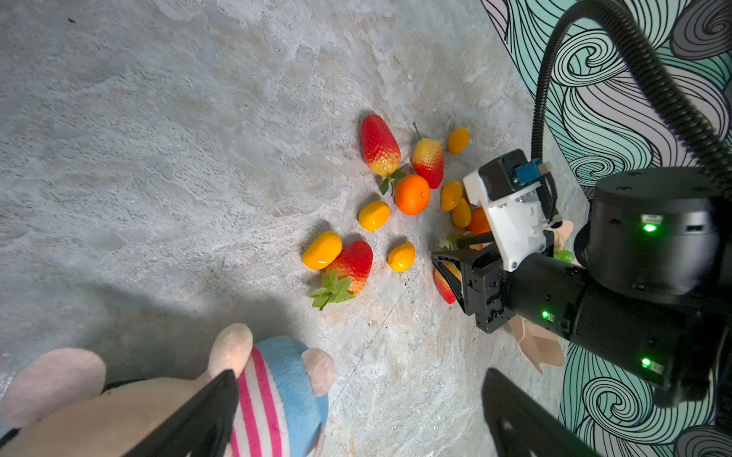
Query: Which way should I jog the tool to line it up with the red strawberry located at <382, 154>, left or right?
Result: Hmm, right.
Query: how far do I still have to push forward to be even with the red strawberry located at <382, 154>
Roughly is fine.
Result: Looks like 198 mm.
